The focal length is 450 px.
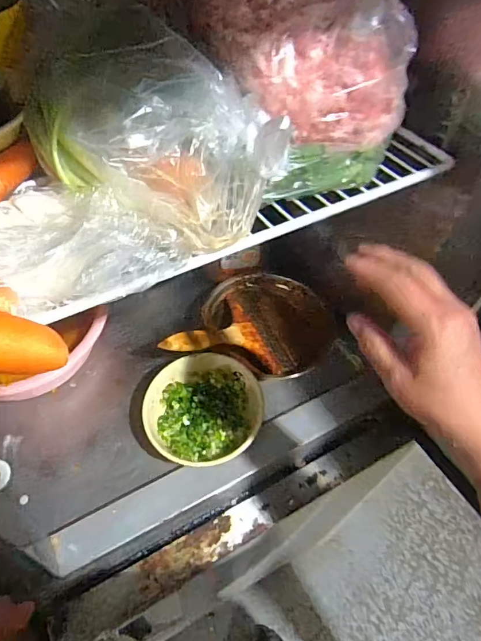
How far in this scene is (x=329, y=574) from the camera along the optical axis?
1339 millimetres

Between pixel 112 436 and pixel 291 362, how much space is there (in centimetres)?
28.6

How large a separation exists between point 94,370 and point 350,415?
392mm

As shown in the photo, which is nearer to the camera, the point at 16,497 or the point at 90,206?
the point at 90,206

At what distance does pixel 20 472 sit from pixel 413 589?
126.3 cm

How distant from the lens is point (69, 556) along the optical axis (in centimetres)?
50.6

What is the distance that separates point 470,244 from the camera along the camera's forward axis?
0.482 m

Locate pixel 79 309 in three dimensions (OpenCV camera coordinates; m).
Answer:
(-0.113, -0.007, 0.299)

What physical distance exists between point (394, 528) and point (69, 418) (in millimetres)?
1189

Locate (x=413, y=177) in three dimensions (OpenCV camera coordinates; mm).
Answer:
(151, -127, 421)

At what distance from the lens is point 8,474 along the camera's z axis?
57.0 centimetres

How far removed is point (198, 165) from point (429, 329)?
0.197m

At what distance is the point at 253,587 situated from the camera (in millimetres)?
1288

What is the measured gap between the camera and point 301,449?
2.226 feet

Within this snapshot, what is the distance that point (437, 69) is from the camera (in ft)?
1.465

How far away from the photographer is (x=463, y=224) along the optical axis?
0.482 meters

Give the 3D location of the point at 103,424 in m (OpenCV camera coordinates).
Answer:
(-0.203, 0.153, 0.632)

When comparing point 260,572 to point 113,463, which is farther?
point 260,572

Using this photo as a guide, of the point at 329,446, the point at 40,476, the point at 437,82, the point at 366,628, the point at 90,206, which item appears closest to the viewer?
the point at 90,206

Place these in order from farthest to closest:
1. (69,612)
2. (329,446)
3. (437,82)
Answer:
(329,446) → (69,612) → (437,82)

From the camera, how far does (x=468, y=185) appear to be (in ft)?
1.524

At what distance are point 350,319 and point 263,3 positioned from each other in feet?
0.836

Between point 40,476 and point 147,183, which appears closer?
point 147,183
